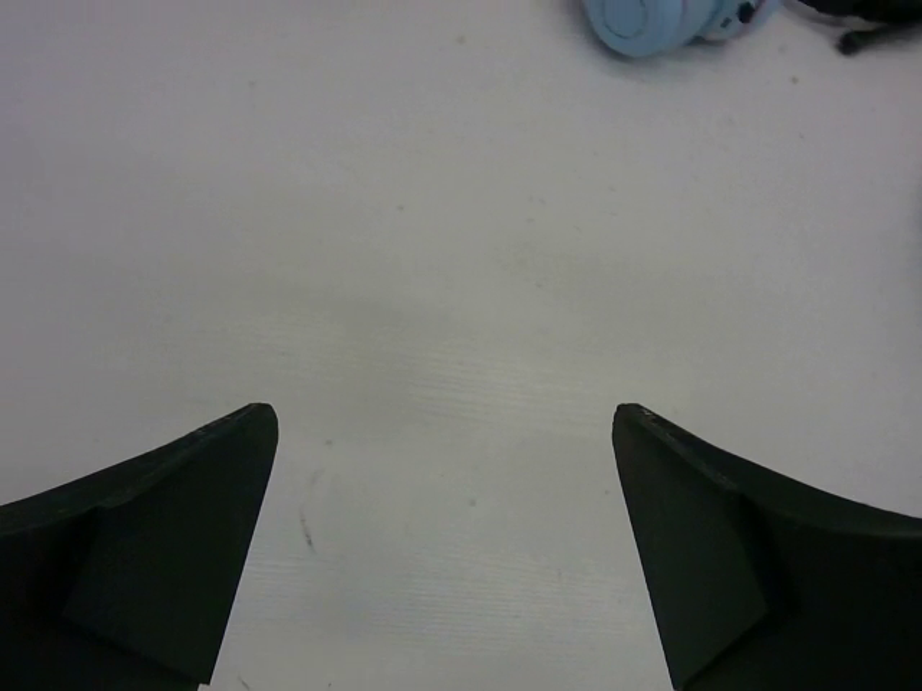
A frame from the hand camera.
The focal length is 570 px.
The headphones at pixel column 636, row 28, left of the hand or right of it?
Aligning the TCP with the headphones at pixel column 636, row 28 requires a shift to the right.
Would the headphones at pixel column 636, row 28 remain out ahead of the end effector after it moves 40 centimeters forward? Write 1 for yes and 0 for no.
0
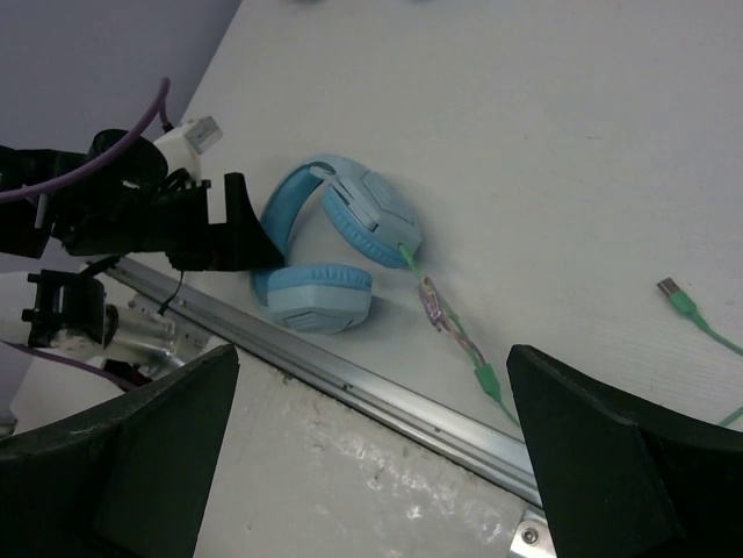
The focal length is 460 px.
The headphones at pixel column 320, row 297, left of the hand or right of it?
Aligning the TCP with the headphones at pixel column 320, row 297 requires a shift to the left.
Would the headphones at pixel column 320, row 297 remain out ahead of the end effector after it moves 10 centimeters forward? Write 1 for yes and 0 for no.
1
